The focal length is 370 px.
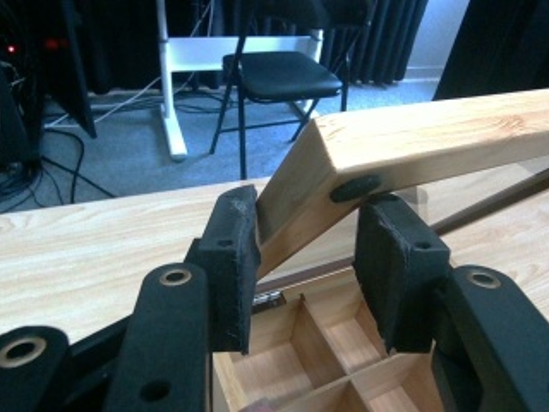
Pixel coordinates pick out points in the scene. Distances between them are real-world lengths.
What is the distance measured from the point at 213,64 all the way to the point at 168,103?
0.915 feet

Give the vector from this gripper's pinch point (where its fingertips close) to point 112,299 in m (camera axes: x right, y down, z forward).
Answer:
(-0.163, 0.081, 0.239)

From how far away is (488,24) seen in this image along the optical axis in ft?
4.009

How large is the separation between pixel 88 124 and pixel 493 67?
57.52 inches

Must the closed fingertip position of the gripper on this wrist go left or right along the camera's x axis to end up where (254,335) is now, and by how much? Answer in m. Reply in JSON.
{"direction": "left", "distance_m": 0.025}

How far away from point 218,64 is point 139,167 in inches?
24.95

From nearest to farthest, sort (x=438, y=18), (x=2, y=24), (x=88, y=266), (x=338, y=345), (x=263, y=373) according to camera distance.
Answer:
1. (x=263, y=373)
2. (x=338, y=345)
3. (x=88, y=266)
4. (x=2, y=24)
5. (x=438, y=18)

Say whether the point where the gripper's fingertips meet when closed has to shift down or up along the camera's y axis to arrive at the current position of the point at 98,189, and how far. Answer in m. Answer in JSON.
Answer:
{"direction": "up", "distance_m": 0.069}

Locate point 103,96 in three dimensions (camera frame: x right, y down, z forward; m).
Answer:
(-0.883, -0.564, 1.915)

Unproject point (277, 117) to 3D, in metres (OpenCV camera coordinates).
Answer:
(0.013, -0.446, 1.883)

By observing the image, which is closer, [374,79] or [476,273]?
[476,273]

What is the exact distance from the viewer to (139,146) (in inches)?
63.98

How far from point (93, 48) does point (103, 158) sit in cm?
62.2

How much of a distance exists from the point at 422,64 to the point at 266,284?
268.9 centimetres

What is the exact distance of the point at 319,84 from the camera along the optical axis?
125.5 centimetres

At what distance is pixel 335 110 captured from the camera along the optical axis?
205.2 cm

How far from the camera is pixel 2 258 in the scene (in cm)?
37.5

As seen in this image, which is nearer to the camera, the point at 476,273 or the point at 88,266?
the point at 476,273

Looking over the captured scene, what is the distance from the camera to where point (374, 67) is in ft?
7.804

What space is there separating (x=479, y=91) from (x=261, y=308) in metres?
1.353

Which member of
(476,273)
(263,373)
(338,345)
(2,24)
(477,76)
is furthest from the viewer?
(2,24)

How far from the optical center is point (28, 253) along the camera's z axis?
383 mm

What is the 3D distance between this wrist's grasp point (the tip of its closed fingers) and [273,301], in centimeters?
18.2

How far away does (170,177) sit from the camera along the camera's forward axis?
147.9cm

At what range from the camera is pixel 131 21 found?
5.811 ft

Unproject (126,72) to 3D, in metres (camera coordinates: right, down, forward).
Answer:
(-0.767, -0.688, 1.915)

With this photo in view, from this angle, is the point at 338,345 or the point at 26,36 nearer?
the point at 338,345
